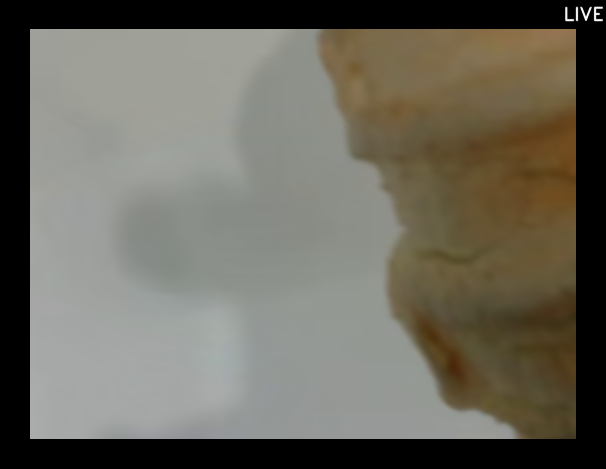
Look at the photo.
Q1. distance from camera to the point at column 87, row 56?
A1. 0.26m

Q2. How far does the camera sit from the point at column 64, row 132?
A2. 0.26m

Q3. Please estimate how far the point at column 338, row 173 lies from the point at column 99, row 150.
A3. 0.07m

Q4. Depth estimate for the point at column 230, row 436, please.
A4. 0.26m

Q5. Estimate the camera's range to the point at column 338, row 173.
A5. 0.27m

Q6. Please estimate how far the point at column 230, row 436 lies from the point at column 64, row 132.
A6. 0.10m

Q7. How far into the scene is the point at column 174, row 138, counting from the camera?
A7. 0.26m

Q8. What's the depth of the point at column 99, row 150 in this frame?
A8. 0.26m

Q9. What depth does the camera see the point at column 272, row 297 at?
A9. 0.26m

